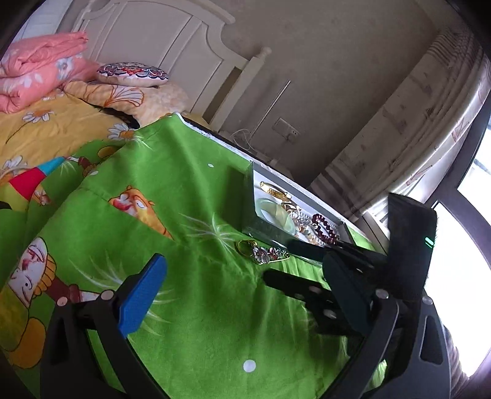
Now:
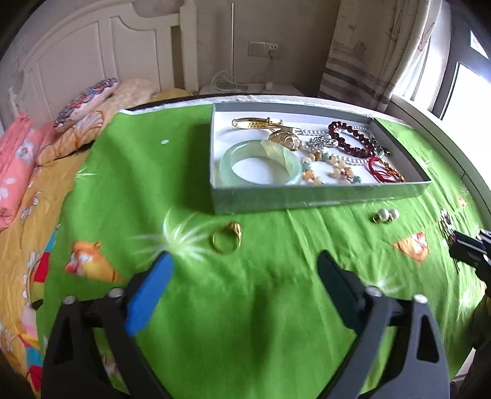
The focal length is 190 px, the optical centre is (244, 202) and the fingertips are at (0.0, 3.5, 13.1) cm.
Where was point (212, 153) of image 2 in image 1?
[255, 196]
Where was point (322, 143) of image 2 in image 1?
[306, 223]
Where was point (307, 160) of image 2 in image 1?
[296, 228]
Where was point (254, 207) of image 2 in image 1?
[264, 239]
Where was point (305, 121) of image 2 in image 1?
[300, 205]
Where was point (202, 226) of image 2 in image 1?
[232, 234]
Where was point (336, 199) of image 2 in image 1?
[308, 258]
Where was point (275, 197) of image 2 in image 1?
[279, 240]
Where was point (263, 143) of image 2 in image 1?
[277, 206]
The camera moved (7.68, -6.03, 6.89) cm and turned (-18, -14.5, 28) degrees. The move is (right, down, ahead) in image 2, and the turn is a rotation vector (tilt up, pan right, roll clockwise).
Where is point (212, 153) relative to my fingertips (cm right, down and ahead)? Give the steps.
Match in image 1: (255, 196)
Lens distortion: small
With the camera's turn undone = (255, 196) rotated by (18, 14.5, -28) degrees = (286, 116)
Shift in x = 286 - 212 = 74 px
Pixels from centre = 286 - 244 = 42 px
Depth = (focal length * move right - pixels from centre * move ahead) / shift = (190 * 7.68 - 42 * 6.89) / 74 = (1459.2 - 289.38) / 74 = 1169.82 / 74 = 15.8 cm
Right of the camera ~ -2.8 cm
Down from the camera ~ -4.2 cm
From the fingertips = (right, down, depth) - fingertips = (-2.8, -4.2, 15.8) - (0.0, 3.5, 13.1) = (-2.8, -7.7, 2.7) cm
Would closing now pinch that exact spot? no
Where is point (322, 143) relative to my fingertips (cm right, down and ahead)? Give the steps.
Match in image 1: (306, 223)
Lens distortion: too large to triangulate
Estimated depth ~ 22.6 cm
Right of the camera ~ 10.2 cm
Down from the camera ~ -7.7 cm
From the fingertips = (right, down, depth) - fingertips = (10.2, -7.7, 22.6) - (0.0, 3.5, 13.1) = (10.2, -11.2, 9.5) cm
Would closing now pinch that exact spot? no
